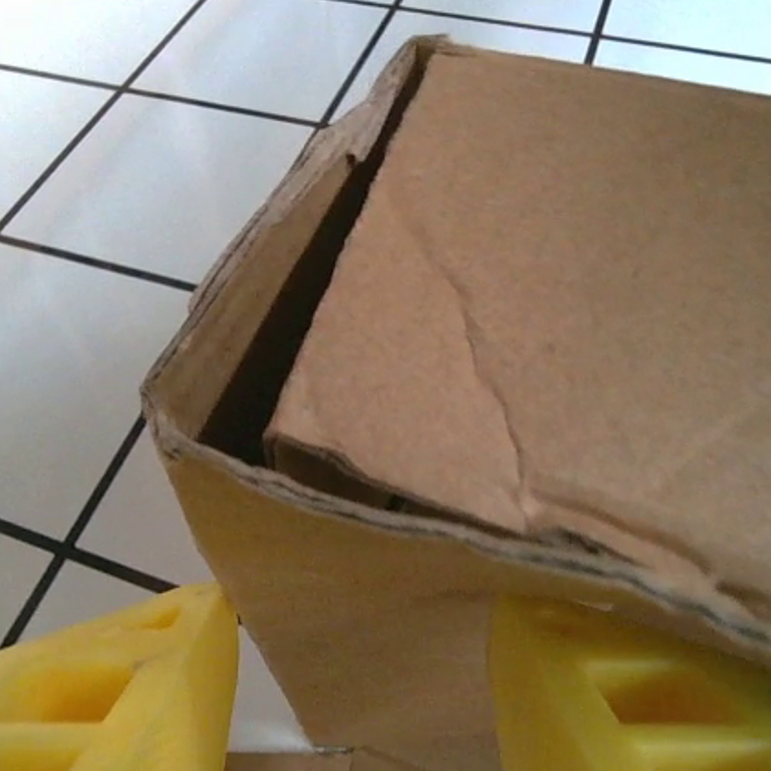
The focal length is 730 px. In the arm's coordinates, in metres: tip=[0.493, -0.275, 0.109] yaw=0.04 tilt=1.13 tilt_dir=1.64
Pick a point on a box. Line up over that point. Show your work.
Box: pixel (361, 585)
Going straight down, the gripper lands at: (362, 625)
Gap right in the picture ≈ 0.000 m
Gap up in the picture ≈ -0.001 m
Picture right, in the arm's axes = (cos(yaw), sin(yaw)) = (cos(0.04), sin(0.04)) = (0.999, 0.040)
Picture up, in the arm's axes = (-sin(yaw), cos(yaw)) = (-0.040, 0.999)
Move = gap right * picture right + gap up * picture up = 0.000 * (0.999, 0.040) + (-0.001) * (-0.040, 0.999) = (0.000, -0.001) m
New position = tip + move = (0.493, -0.275) + (0.000, -0.001) = (0.493, -0.276) m
Length of the move = sqrt(0.000^2 + (-0.001)^2) = 0.001 m
Lined up before the move (within 0.02 m)? 0.001 < 0.02, so yes
